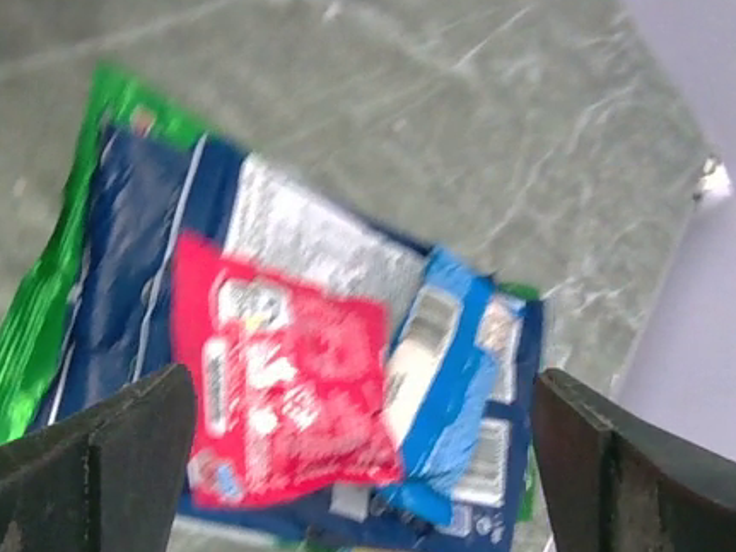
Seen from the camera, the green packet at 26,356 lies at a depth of 0.26m.
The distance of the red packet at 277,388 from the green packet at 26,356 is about 0.11m.
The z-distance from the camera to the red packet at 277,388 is 0.23m.
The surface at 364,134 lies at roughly 0.41m from the camera.
